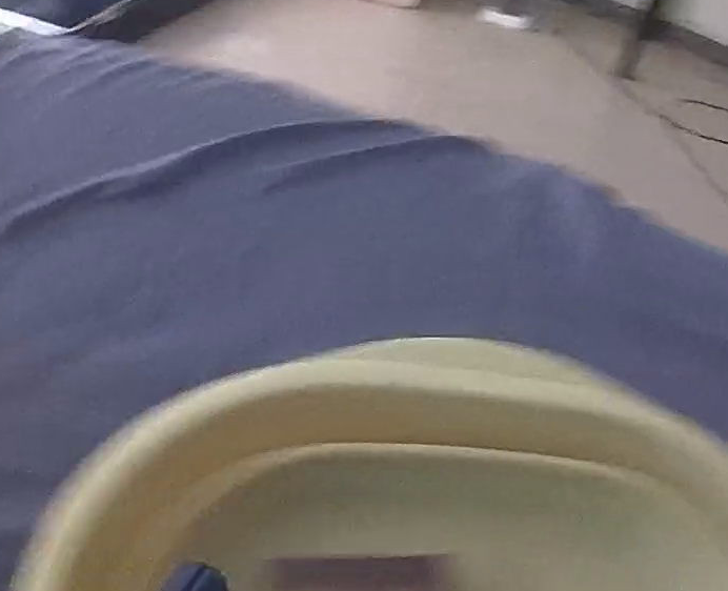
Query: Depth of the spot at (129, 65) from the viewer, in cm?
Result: 38.8 centimeters, roughly.
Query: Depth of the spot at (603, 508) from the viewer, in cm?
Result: 21.1 centimeters, roughly.
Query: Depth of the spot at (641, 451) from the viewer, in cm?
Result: 20.8 centimeters, roughly.
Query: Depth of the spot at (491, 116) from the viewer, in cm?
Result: 130.4 centimeters, roughly.
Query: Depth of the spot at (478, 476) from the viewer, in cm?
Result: 21.5 centimeters, roughly.
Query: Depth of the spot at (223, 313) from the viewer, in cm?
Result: 26.6 centimeters, roughly.
